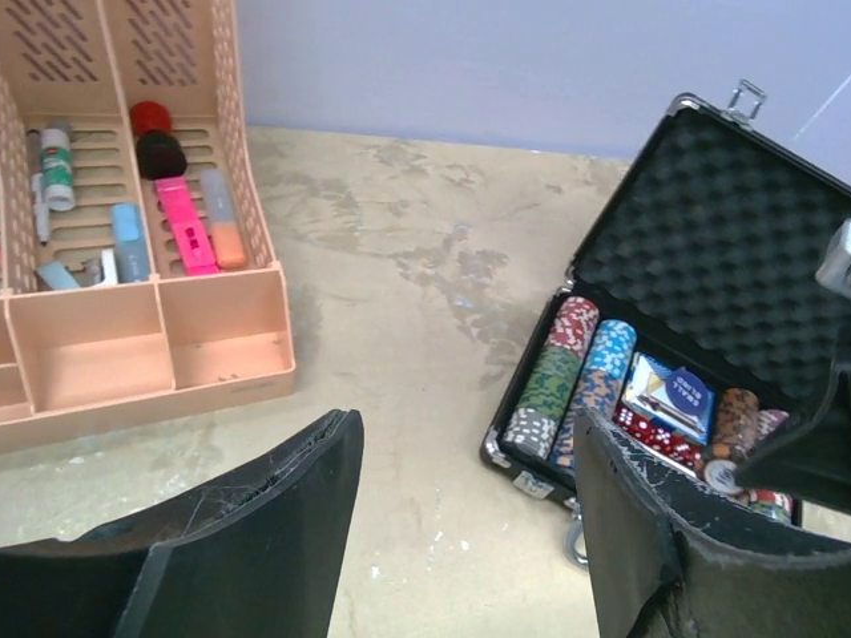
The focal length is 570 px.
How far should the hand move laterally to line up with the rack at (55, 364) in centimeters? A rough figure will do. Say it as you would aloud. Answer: thirty centimetres left
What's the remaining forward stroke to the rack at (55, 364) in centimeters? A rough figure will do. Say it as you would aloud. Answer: sixteen centimetres
